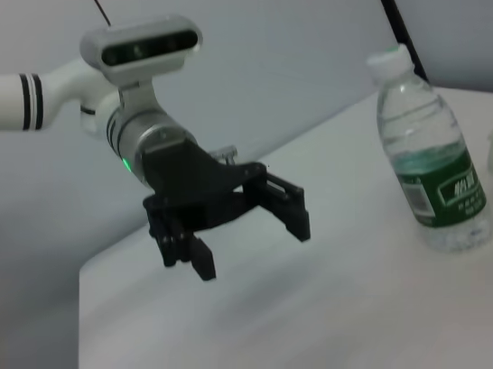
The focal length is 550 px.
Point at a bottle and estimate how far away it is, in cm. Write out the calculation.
Position in the image: (420, 132)
Edge pixels: (384, 52), (468, 248)
Apparent span = sqrt((468 - 384)^2 + (248 - 52)^2) = 213 px
True span ≈ 17.7 cm
Depth = focal length * true span / apparent span = 550 * 17.7 / 213 = 45.7 cm
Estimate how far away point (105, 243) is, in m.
0.857
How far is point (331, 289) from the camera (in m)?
0.497
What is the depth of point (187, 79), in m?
0.847
